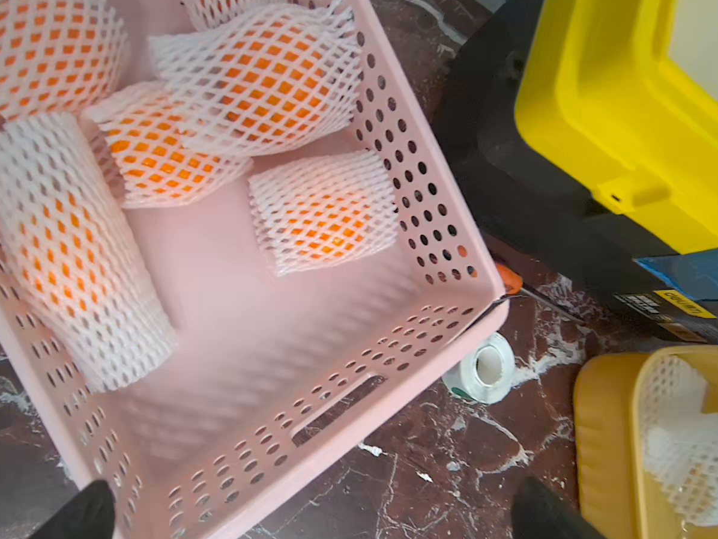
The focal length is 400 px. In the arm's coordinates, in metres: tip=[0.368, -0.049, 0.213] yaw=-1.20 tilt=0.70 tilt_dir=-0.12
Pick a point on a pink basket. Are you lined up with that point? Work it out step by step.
Pink basket: pixel (272, 443)
Spot straight below the gripper: (207, 385)
Offset right in the image ≈ 0.033 m
Offset up in the image ≈ -0.028 m
Image right, in the arm's axes = (cos(yaw), sin(yaw)) = (cos(-1.20), sin(-1.20)) = (0.362, -0.932)
Image up, in the arm's axes = (-sin(yaw), cos(yaw)) = (0.932, 0.362)
Move = offset right * image right + offset up * image up = 0.033 * (0.362, -0.932) + (-0.028) * (0.932, 0.362) = (-0.014, -0.041) m
Goal = tip + move = (0.368, -0.049) + (-0.014, -0.041) = (0.354, -0.090) m
Distance to move = sqrt((-0.014)^2 + (-0.041)^2) = 0.043 m
Lined up (within 0.02 m)? 0.043 >= 0.02, so no
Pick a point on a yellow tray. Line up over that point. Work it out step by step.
Yellow tray: pixel (604, 468)
Spot straight below the gripper: (207, 385)
Offset right in the image ≈ 0.326 m
Offset up in the image ≈ -0.075 m
Image right, in the arm's axes = (cos(yaw), sin(yaw)) = (cos(-1.20), sin(-1.20)) = (0.362, -0.932)
Image up, in the arm's axes = (-sin(yaw), cos(yaw)) = (0.932, 0.362)
Move = offset right * image right + offset up * image up = 0.326 * (0.362, -0.932) + (-0.075) * (0.932, 0.362) = (0.048, -0.331) m
Goal = tip + move = (0.368, -0.049) + (0.048, -0.331) = (0.416, -0.380) m
Distance to move = sqrt(0.048^2 + (-0.331)^2) = 0.334 m
Lined up already (within 0.02 m)? 0.334 >= 0.02, so no
